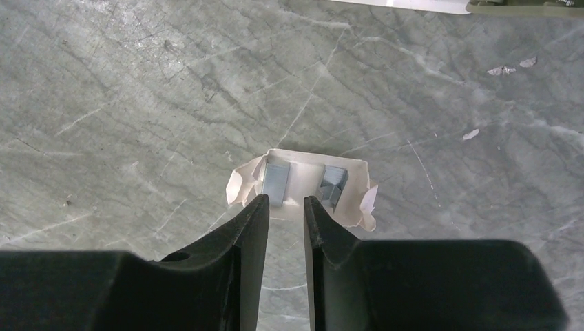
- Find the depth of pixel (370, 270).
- 3.2 cm
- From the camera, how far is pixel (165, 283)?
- 4.3 cm
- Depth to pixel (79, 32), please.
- 13.5 cm
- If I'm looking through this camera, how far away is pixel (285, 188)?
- 16.4 cm
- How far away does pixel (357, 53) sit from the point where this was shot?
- 13.6 cm
